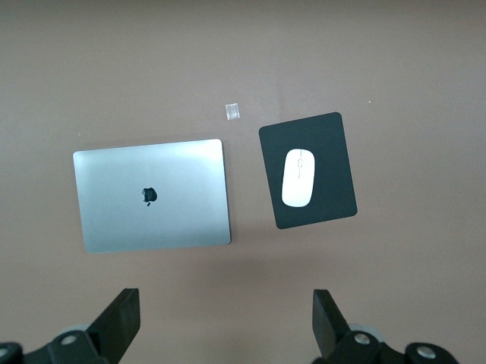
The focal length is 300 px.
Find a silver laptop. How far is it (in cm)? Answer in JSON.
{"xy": [156, 196], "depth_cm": 58.7}
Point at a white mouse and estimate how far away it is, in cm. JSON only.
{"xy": [298, 185], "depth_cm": 58.3}
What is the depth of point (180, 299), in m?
0.62
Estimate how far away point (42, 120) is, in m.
0.60
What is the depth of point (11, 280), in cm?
63.1
